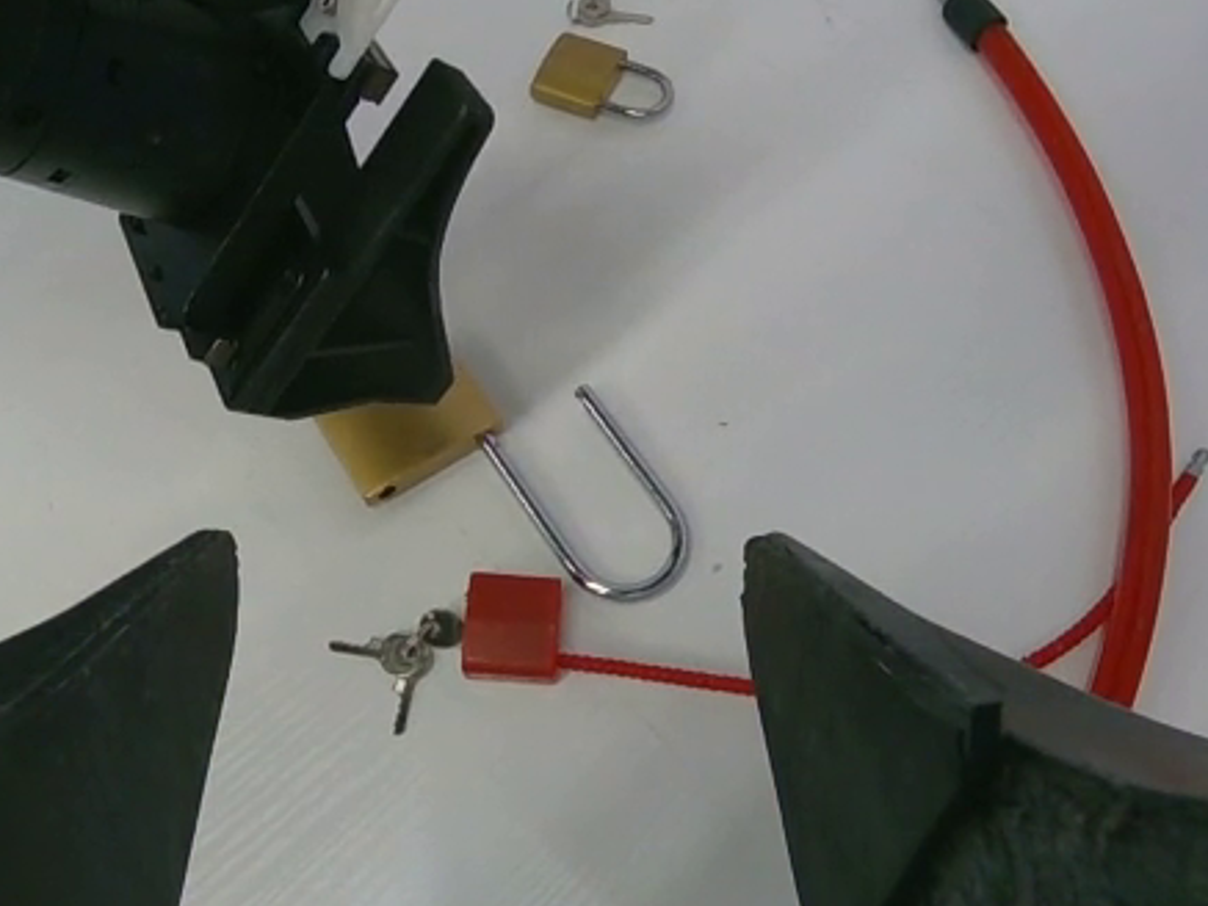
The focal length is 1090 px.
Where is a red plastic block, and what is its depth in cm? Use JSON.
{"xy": [512, 609], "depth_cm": 35.1}
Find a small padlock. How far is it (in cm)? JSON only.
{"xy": [579, 75], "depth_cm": 46.7}
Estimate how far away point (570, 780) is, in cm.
34.2
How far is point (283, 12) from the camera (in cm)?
24.6
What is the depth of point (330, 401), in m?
0.305
